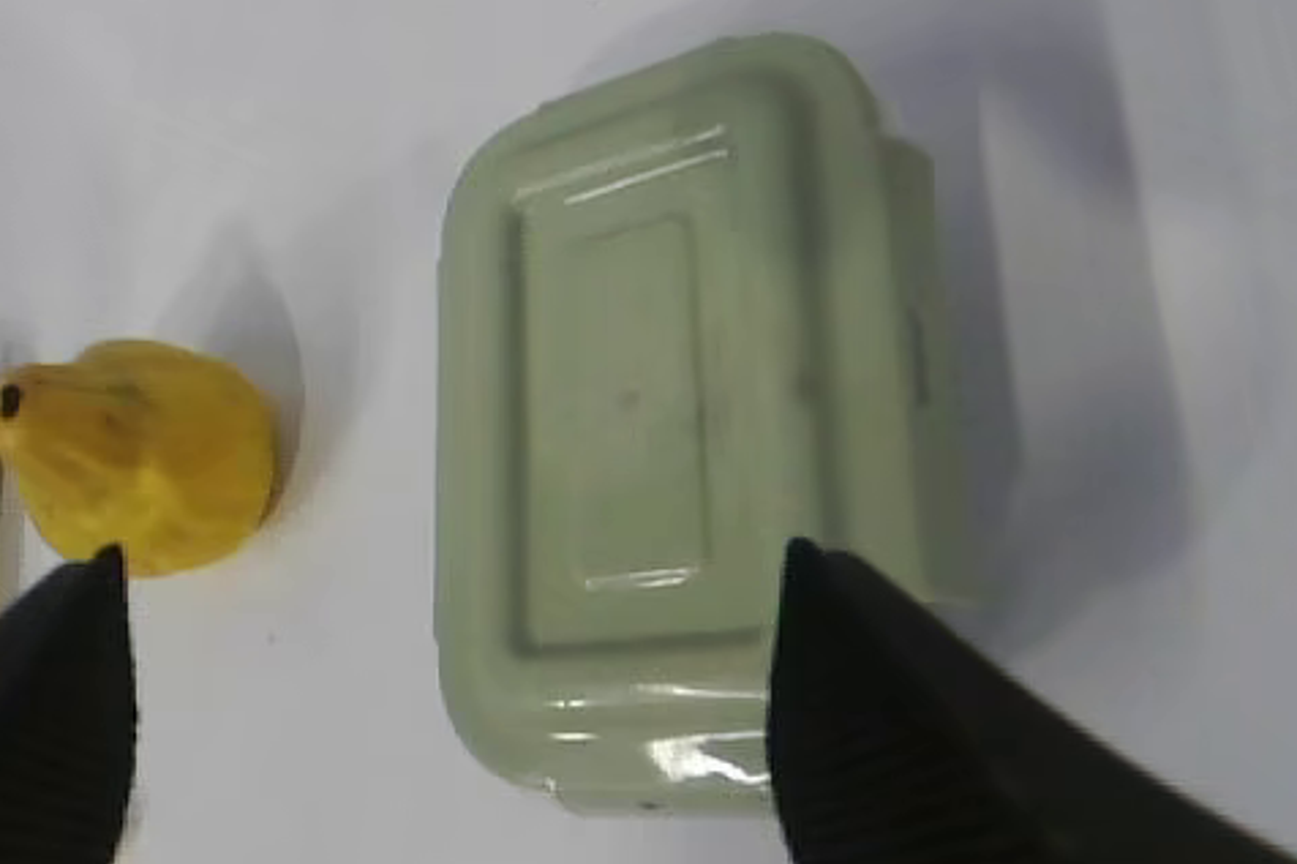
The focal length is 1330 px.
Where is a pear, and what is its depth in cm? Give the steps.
Pixel: (143, 451)
Edge pixels: (19, 494), (278, 417)
Size in pixels = √((278 − 19)² + (494 − 417)²) = 270 px
Physical size ≈ 7.4 cm
Distance from the camera = focal length × physical size / size in pixels = 1330 × 7.4 / 270 = 36.5 cm
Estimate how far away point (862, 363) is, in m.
0.236
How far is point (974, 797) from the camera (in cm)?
8.1
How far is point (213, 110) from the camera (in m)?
0.462
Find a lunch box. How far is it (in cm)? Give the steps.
Pixel: (704, 407)
Edge pixels: (705, 44), (705, 813)
Size in pixels = 813 − 44 = 769 px
Physical size ≈ 15.1 cm
Distance from the camera = focal length × physical size / size in pixels = 1330 × 15.1 / 769 = 26.1 cm
